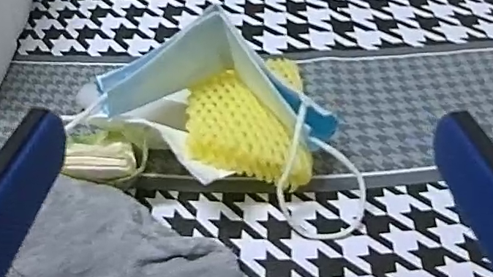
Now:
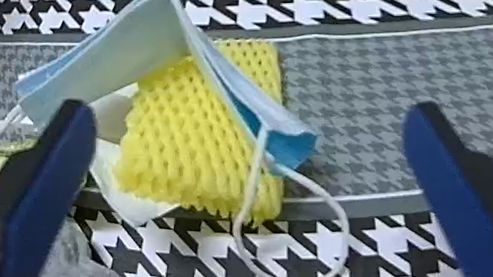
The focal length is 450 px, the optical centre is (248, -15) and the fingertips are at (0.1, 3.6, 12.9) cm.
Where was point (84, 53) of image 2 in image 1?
[151, 62]
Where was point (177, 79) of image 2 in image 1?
[222, 85]
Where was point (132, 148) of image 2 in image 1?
[198, 127]
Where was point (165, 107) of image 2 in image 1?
[217, 102]
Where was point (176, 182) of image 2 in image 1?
[234, 152]
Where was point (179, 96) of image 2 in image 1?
[227, 96]
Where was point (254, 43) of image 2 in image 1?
[280, 62]
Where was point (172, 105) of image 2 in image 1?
[223, 102]
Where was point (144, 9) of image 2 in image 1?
[199, 28]
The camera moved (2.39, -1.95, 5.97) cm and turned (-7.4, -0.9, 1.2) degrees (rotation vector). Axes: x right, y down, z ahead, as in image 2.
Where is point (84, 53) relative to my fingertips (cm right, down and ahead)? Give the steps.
Same point in image 1: (151, 62)
Lens distortion: too large to triangulate
Estimated depth: about 17.6 cm
Right of the camera: about -6.8 cm
Down from the camera: about 2.8 cm
Offset = (right, down, depth) - fingertips = (-6.8, 2.8, 17.6) - (0.1, 3.6, 12.9) = (-6.9, -0.8, 4.7) cm
Is that point where the fingertips would close? no
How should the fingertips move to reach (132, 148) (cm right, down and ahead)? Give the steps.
Same point in image 1: (198, 127)
Lens distortion: large, but it mostly cancels out here
Without the rotation = (198, 127) rotated by (7.4, 0.9, -1.2) degrees = (209, 66)
Shift in y = 66 - 148 = -82 px
Pixels from centre = 66 - (-15) = 81 px
Depth = (focal length * move down - pixels from centre * move ahead) / shift = (450 * (-1.95) - 81 * 5.97) / (-82) = (-877.5 - 483.57) / (-82) = -1361.07 / (-82) = 16.6 cm
Right of the camera: about -4.6 cm
Down from the camera: about 6.4 cm
Offset = (right, down, depth) - fingertips = (-4.6, 6.4, 16.6) - (0.1, 3.6, 12.9) = (-4.7, 2.8, 3.7) cm
Is that point where the fingertips would close? no
